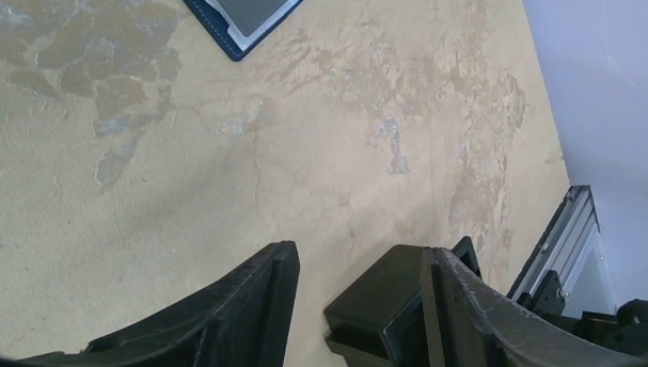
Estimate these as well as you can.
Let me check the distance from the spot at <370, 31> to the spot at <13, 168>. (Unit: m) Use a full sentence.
The direct distance between the spot at <370, 31> and the spot at <13, 168> works out to 0.287 m.
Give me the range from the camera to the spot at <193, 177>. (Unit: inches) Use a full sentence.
The range from the camera to the spot at <193, 177> is 12.1 in.
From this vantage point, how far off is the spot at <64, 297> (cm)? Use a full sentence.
The z-distance from the camera to the spot at <64, 297> is 26.1 cm.
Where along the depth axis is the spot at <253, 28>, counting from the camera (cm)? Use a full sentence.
Relative to the camera, the spot at <253, 28> sits at a depth of 32.6 cm.
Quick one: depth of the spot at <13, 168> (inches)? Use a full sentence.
The spot at <13, 168> lies at roughly 9.8 in from the camera.
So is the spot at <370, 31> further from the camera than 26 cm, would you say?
Yes.
